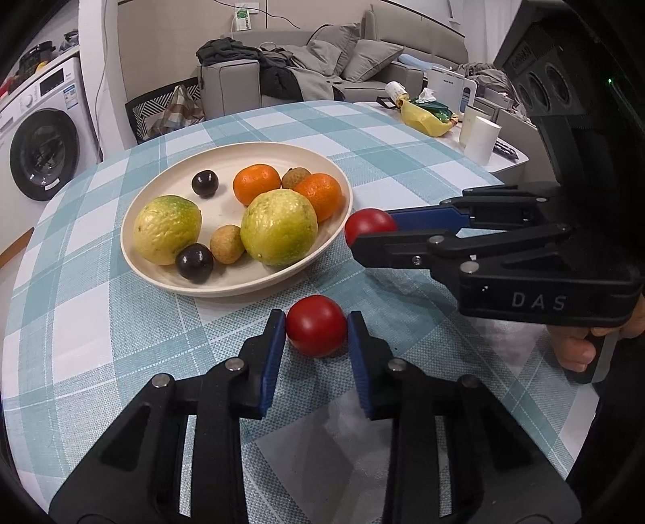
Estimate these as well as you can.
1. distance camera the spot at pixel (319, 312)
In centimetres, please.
11.6cm
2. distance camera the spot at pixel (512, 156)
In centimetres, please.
61.8cm
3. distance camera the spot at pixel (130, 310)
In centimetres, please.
13.7cm
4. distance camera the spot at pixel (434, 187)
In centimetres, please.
25.8cm
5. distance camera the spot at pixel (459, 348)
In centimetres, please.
13.1cm
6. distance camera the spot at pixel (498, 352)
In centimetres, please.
12.5cm
